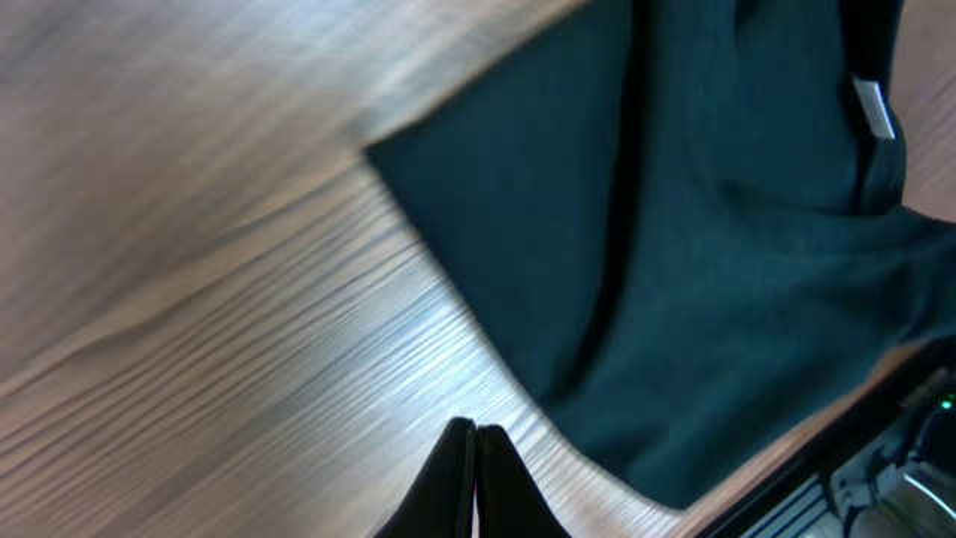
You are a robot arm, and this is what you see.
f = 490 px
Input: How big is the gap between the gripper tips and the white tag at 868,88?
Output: 0.278 meters
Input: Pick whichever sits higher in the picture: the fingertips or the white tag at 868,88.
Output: the white tag at 868,88
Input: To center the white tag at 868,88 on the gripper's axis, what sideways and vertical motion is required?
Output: right: 0.198 meters, then up: 0.048 meters
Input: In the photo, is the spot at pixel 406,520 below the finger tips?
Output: yes
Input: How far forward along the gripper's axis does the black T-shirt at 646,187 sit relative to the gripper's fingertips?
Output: 0.151 meters
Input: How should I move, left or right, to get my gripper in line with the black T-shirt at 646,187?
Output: right
